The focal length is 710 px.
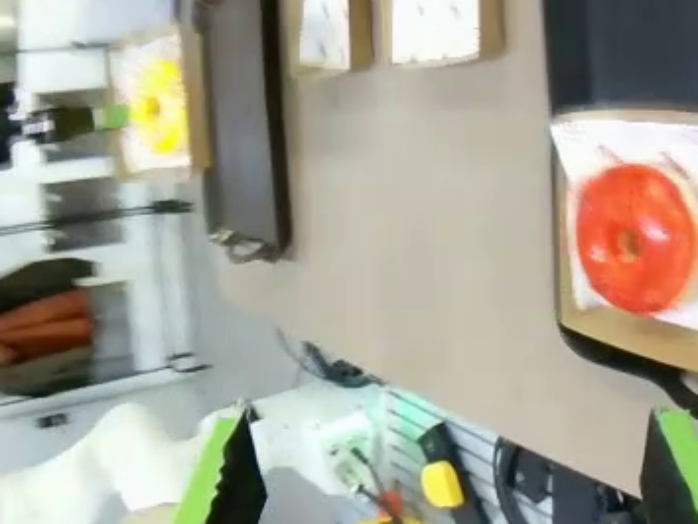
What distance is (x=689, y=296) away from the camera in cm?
37.9

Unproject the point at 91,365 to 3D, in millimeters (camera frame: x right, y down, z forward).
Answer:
(-1574, 632, 4166)

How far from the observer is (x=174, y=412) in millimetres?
4441

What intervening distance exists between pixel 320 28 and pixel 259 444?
602mm

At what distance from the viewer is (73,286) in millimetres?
4017

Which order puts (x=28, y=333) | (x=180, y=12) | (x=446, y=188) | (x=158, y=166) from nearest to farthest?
(x=446, y=188)
(x=158, y=166)
(x=28, y=333)
(x=180, y=12)

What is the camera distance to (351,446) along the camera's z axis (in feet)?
3.550

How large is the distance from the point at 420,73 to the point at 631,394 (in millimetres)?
333

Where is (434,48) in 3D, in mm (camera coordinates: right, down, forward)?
(71, -182, 590)

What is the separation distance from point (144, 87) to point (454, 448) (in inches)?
23.34

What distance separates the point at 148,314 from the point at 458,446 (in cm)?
367.8

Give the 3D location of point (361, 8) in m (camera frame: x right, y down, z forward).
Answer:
(0.009, -0.248, 0.674)

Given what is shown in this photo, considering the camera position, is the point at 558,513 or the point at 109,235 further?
the point at 109,235

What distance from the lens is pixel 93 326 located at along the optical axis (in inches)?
163.89

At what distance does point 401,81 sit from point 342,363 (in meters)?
0.557

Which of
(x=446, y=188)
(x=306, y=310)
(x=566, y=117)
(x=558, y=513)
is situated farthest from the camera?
(x=306, y=310)

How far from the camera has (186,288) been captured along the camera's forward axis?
4.398 meters

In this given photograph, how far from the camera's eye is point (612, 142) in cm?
40.7

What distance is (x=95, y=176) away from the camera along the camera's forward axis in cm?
409.1

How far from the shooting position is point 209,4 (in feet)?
3.446

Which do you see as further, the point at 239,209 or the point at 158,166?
the point at 239,209

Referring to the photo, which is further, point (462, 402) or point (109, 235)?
point (109, 235)

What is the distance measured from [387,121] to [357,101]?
0.058m
